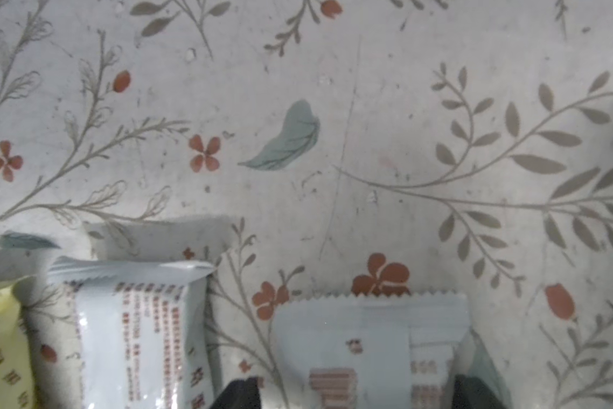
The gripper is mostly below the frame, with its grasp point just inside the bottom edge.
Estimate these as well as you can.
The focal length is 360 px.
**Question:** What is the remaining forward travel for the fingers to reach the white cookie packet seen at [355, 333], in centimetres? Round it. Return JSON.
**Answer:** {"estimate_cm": 1}

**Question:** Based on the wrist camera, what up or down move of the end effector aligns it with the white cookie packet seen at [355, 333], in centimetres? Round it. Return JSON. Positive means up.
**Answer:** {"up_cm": 1}

